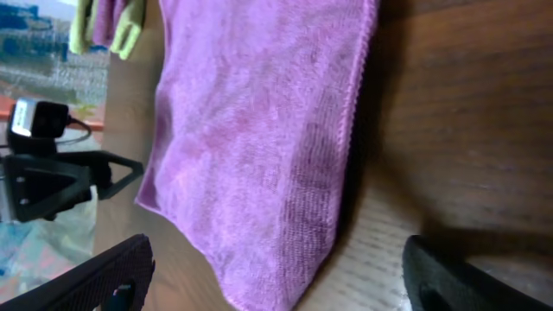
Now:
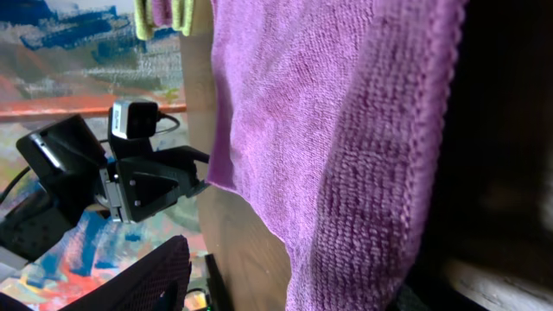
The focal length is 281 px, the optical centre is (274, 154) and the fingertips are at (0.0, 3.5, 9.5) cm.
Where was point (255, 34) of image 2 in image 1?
[205, 85]
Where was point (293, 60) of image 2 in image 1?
[236, 113]
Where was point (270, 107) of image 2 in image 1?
[210, 142]
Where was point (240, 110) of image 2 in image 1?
[180, 140]
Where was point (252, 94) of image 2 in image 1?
[195, 130]
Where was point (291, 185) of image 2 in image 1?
[219, 204]
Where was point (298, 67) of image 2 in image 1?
[239, 119]
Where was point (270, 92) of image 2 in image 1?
[213, 131]
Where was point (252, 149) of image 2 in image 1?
[185, 175]
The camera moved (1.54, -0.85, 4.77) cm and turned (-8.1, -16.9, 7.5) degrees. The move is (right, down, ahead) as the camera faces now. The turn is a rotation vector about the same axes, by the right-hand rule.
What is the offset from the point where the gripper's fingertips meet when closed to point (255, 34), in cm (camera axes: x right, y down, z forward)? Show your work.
Same point in image 1: (205, 85)
Lens distortion: small
With the camera's turn undone = (205, 85) rotated by (8.1, 16.9, -7.5) degrees = (277, 48)
Shift in x = 277 - 255 = 22 px
Pixels from centre = 277 - 274 = 3 px
Depth = (focal length * move right - pixels from centre * move ahead) / shift = (281 * 1.54 - 3 * 4.77) / 22 = (432.74 - 14.31) / 22 = 418.43 / 22 = 19.0 cm
Right of the camera = (x - centre x) * depth / focal length = (255 - 274) * 19.0 / 281 = -1.3 cm
Down from the camera = (y - centre y) * depth / focal length = (34 - 154) * 19.0 / 281 = -8.1 cm
Offset = (right, down, depth) - fingertips = (-1.3, -8.1, 19.0) - (0.0, 3.5, 9.5) = (-1.3, -11.6, 9.5) cm
Between the fingers? no
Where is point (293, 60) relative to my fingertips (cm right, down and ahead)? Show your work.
Same point in image 1: (236, 113)
Lens distortion: small
With the camera's turn undone = (236, 113) rotated by (8.1, 16.9, -7.5) degrees = (312, 71)
Shift in x = 312 - 293 = 19 px
Pixels from centre = 312 - 274 = 38 px
Depth = (focal length * move right - pixels from centre * move ahead) / shift = (281 * 1.54 - 38 * 4.77) / 19 = (432.74 - 181.26) / 19 = 251.48 / 19 = 13.2 cm
Right of the camera = (x - centre x) * depth / focal length = (293 - 274) * 13.2 / 281 = 0.9 cm
Down from the camera = (y - centre y) * depth / focal length = (60 - 154) * 13.2 / 281 = -4.4 cm
Offset = (right, down, depth) - fingertips = (0.9, -4.4, 13.2) - (0.0, 3.5, 9.5) = (0.9, -7.9, 3.7) cm
Between the fingers? no
